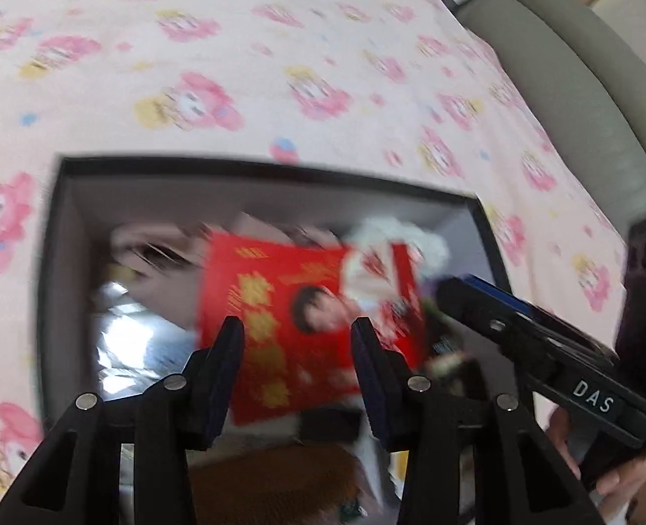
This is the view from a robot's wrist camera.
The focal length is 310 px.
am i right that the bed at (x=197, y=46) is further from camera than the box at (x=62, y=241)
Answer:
Yes
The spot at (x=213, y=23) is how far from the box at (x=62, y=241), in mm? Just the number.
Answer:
383
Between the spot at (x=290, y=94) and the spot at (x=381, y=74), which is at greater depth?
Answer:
spot at (x=381, y=74)
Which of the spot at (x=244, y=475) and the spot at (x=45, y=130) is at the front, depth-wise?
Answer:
spot at (x=244, y=475)
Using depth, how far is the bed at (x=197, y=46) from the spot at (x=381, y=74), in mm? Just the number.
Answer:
291
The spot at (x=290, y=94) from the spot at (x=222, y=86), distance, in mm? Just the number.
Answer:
83
